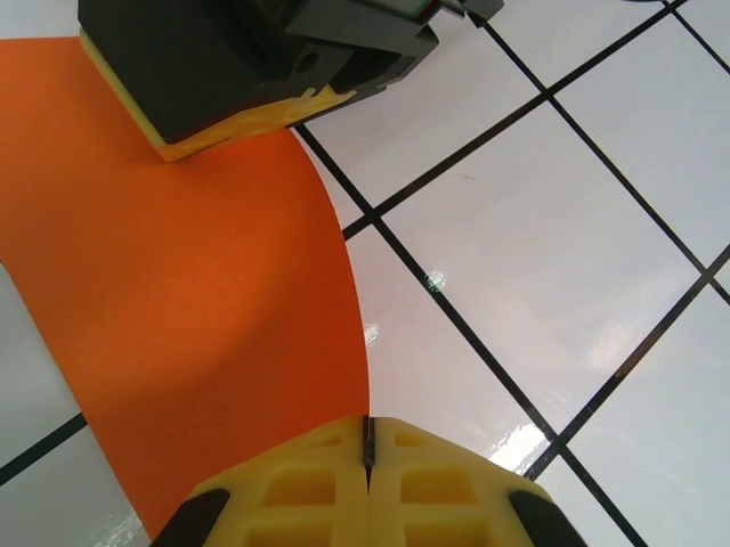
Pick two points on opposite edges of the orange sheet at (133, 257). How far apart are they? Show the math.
Actual span ~ 9.5 cm
Opposite edges: (31, 312), (309, 163)
Span in the image = sqrt((309 - 31)**2 + (312 - 163)**2) = 315 px
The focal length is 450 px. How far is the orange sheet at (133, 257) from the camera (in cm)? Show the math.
Distance = focal length * actual span / span in the image = 450 * 9.5 / 315 = 13.6 cm
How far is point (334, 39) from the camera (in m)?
0.084
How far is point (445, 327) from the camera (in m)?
0.154
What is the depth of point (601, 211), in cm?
18.1
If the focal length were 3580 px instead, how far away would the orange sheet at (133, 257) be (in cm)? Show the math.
Distance = focal length * actual span / span in the image = 3580 * 9.5 / 315 = 108.0 cm
